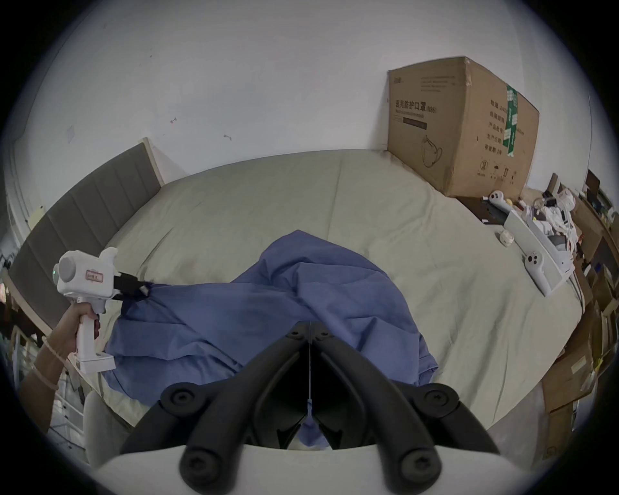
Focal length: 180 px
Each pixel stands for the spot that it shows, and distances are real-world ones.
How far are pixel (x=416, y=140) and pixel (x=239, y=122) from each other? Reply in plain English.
I get 35.4 inches.
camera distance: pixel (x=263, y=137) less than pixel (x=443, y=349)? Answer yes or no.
no
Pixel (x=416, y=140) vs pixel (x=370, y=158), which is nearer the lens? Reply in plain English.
That's pixel (x=416, y=140).
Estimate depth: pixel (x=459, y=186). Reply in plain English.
Around 18.4 inches.
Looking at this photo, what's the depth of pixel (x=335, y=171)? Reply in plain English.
Maybe 26.0 inches.
